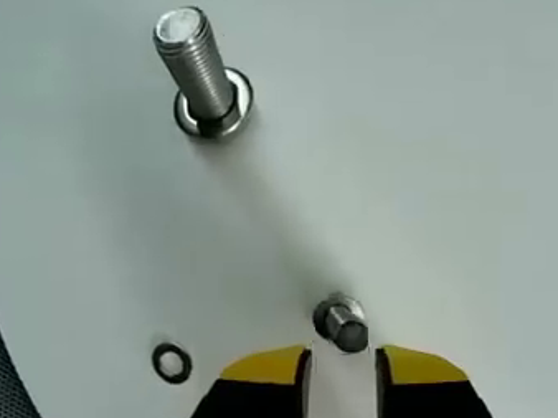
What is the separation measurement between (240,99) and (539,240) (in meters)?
0.162

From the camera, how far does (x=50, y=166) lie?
0.169 m

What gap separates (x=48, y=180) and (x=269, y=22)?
15.4cm

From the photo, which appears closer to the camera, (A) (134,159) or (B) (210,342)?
(B) (210,342)

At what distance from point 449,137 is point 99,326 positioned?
0.196m

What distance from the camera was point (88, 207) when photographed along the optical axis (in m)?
0.162

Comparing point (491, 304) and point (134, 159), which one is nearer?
point (491, 304)

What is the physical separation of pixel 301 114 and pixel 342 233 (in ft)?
0.196

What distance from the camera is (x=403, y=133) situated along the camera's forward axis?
157 mm

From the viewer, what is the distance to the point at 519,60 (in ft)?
0.531

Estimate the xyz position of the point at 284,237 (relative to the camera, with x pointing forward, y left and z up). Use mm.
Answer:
(151, -2, -12)

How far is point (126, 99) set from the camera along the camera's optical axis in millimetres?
173

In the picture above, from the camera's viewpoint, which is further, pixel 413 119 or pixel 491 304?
pixel 413 119

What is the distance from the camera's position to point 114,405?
0.140 meters

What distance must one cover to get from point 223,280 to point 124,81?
12.3 cm

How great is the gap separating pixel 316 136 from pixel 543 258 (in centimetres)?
13.2

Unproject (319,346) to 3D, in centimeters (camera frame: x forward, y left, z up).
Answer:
(14.0, -1.6, -5.9)

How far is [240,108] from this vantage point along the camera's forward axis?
15.1 centimetres

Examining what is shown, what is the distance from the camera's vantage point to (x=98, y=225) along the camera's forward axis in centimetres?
15.9

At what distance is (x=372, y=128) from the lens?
0.159 metres

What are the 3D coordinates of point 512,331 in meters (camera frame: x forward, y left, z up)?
(0.133, -0.109, -0.061)
